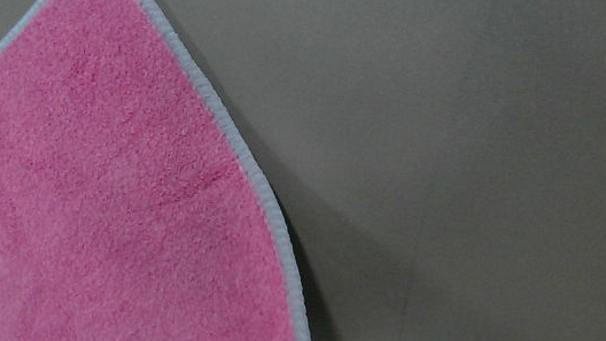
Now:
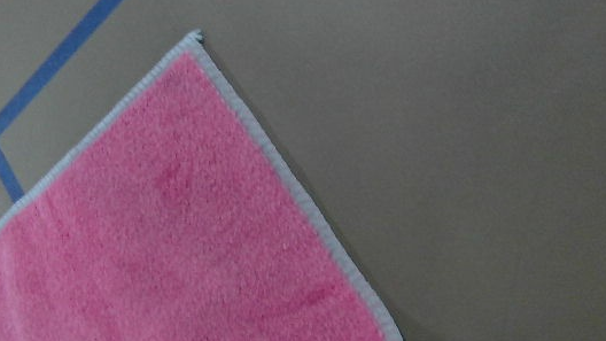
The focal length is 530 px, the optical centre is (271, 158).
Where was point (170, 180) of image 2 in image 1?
[77, 76]
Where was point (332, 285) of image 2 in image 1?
[225, 166]
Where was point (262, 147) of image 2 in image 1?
[164, 35]
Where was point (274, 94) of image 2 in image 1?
out of view
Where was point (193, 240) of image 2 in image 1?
[97, 133]
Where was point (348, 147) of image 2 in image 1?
[243, 30]
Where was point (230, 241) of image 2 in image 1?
[131, 131]
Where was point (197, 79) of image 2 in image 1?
out of view
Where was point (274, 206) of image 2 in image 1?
[174, 93]
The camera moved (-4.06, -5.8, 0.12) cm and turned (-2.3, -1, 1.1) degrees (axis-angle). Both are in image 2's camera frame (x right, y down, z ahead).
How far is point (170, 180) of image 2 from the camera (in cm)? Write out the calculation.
Same point in image 1: (77, 76)
Lens distortion: small
With the camera's turn undone = (77, 76) rotated by (2.3, 1, -1.1) degrees = (84, 58)
Shift in y = 58 - 180 = -122 px
Pixels from centre = 58 - 158 = -100 px
Depth = (focal length · move down - pixels from centre · move ahead) / shift = (530 · (-5.8) - (-100) · 0.12) / (-122) = (-3074 - (-12)) / (-122) = -3062 / (-122) = 25.1 cm
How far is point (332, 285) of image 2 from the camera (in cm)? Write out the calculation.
Same point in image 1: (225, 166)
Lens distortion: small
With the camera's turn undone = (225, 166) rotated by (2.3, 1, -1.1) degrees = (234, 146)
Shift in y = 146 - 285 = -139 px
Pixels from centre = 146 - 158 = -12 px
Depth = (focal length · move down - pixels from centre · move ahead) / shift = (530 · (-5.8) - (-12) · 0.12) / (-139) = (-3074 - (-1.44)) / (-139) = -3072.56 / (-139) = 22.1 cm
